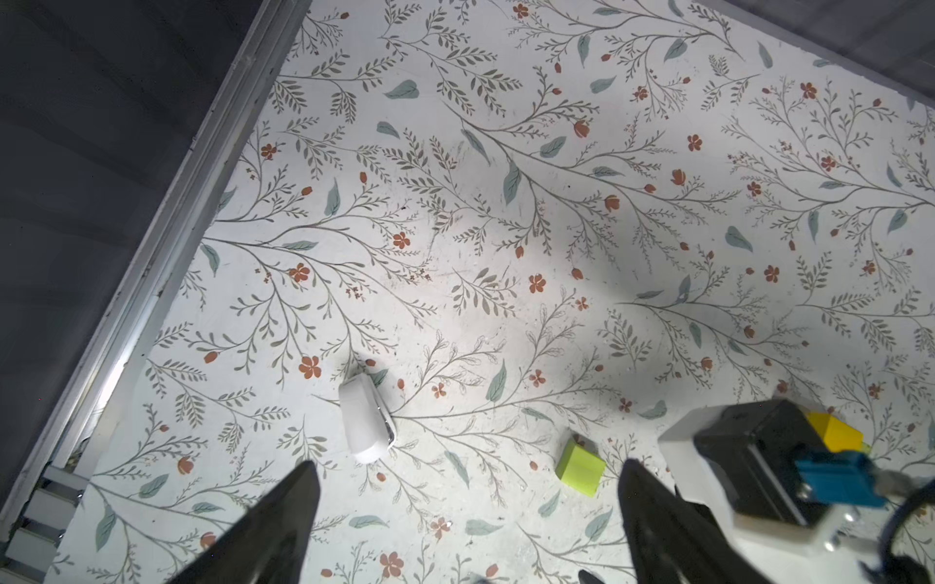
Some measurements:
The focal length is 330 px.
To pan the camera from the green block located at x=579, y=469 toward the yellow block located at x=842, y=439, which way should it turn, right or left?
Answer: Right.
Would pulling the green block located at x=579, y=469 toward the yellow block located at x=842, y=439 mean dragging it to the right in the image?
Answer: Yes.
